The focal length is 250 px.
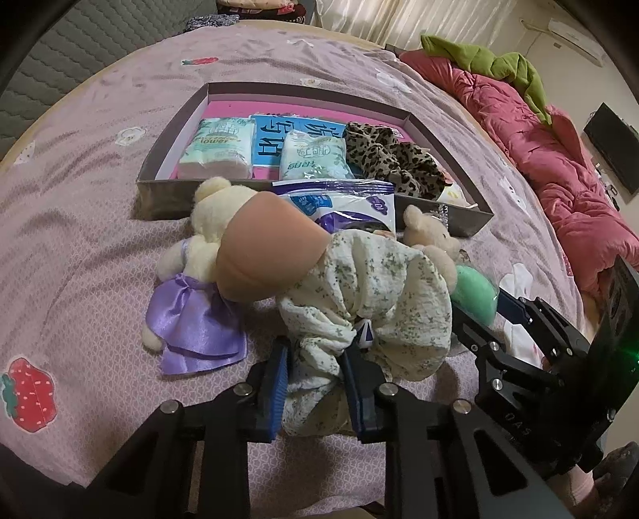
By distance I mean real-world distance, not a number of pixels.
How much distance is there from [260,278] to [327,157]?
11.3 centimetres

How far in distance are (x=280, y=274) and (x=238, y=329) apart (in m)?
0.04

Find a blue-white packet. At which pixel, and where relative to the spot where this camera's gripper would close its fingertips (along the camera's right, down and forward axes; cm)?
(344, 204), offset (1.5, -7.6, 0.0)

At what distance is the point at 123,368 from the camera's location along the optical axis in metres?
0.10

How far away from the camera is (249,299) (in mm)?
102

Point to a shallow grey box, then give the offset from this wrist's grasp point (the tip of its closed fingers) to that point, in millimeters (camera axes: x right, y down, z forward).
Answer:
[168, 192], offset (-92, -88, -6)

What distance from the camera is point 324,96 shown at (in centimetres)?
27.1

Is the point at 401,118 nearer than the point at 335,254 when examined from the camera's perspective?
No

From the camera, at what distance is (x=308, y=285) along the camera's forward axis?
3.97 inches

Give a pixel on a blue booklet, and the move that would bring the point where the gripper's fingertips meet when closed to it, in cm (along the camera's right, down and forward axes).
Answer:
(272, 136), offset (-4.5, -18.0, 8.6)

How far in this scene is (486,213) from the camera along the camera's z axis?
0.19 meters

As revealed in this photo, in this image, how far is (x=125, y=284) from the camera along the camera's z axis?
0.12m

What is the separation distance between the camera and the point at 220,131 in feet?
0.50

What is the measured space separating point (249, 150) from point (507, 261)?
0.30m

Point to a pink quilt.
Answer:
[559, 168]

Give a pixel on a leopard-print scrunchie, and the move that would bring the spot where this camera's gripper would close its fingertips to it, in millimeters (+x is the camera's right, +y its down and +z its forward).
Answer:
(391, 160), offset (62, -132, 48)

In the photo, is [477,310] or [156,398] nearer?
[156,398]

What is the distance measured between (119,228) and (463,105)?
43.40 inches

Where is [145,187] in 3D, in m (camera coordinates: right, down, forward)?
(-0.106, -0.057, 0.117)

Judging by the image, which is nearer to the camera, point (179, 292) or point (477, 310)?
point (179, 292)

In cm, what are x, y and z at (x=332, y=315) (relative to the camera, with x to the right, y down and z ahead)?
(0.6, 1.5, 10.0)

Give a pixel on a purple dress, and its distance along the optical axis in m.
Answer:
[196,323], 0.104 m

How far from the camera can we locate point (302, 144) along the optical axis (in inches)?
6.87
